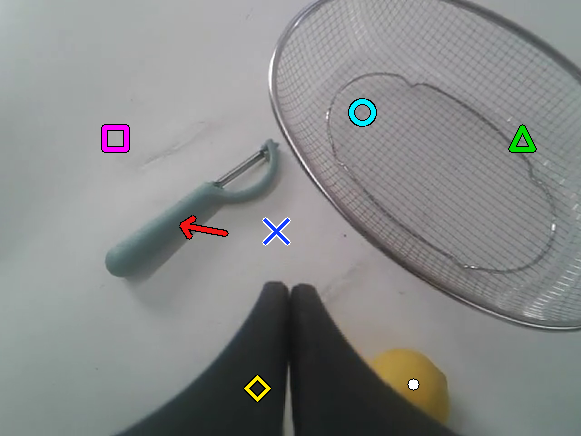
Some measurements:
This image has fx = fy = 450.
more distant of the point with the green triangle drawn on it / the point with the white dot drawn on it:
point with the green triangle drawn on it
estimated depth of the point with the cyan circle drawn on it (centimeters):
38.8
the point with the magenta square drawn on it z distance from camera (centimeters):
38.7
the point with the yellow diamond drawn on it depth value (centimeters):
7.1
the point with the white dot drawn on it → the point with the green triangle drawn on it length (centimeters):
23.2
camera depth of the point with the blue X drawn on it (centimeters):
35.8
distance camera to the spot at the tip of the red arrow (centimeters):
35.1
